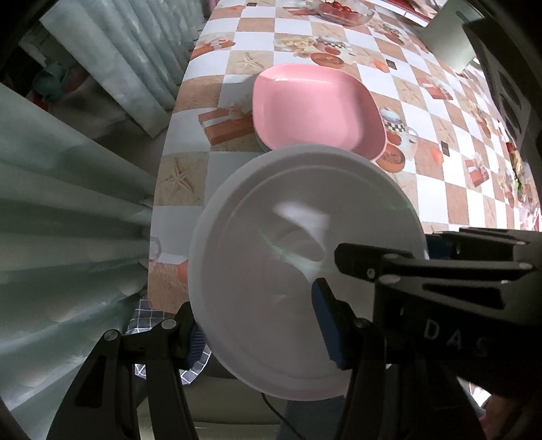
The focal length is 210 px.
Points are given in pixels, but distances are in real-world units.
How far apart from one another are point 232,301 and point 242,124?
0.188m

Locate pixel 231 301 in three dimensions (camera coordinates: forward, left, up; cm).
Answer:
(11.5, 2.1, -4.1)

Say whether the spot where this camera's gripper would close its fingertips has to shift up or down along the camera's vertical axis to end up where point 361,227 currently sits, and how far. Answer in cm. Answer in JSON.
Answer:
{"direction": "up", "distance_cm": 3.7}

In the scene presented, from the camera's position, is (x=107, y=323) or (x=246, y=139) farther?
(x=107, y=323)

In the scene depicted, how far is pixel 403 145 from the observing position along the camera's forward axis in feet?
0.706

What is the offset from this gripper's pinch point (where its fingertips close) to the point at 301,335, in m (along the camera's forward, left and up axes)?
(-0.006, -0.023, -0.035)

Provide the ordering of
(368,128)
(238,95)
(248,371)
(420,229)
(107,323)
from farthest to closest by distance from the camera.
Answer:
(107,323) > (238,95) > (368,128) > (420,229) > (248,371)

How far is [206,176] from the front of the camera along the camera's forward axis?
0.687 ft

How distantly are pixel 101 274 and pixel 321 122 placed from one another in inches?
25.98

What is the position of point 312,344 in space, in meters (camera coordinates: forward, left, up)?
(0.121, -0.030, -0.076)

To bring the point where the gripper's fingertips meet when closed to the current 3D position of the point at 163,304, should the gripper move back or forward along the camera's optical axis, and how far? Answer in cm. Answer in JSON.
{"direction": "forward", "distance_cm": 7.1}

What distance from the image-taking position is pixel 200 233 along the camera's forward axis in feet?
0.311

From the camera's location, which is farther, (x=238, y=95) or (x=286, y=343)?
(x=238, y=95)

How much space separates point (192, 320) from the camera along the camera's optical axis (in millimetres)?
85

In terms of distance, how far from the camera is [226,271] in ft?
0.377

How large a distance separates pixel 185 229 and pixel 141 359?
158 mm

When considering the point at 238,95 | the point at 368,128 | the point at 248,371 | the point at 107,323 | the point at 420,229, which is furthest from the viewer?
the point at 107,323

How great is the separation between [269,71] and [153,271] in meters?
0.262

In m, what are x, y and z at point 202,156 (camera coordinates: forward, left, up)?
(0.210, 0.071, 0.082)

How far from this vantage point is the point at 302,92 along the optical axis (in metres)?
0.208

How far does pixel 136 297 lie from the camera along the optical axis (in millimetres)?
617

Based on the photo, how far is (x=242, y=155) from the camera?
8.31 inches

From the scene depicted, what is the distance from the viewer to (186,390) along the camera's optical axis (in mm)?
482

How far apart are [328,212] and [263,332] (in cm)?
8.8

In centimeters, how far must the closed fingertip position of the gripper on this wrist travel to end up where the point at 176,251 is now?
12.1

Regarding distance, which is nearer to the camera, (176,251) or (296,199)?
(296,199)

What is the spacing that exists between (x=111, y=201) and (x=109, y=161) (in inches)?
4.54
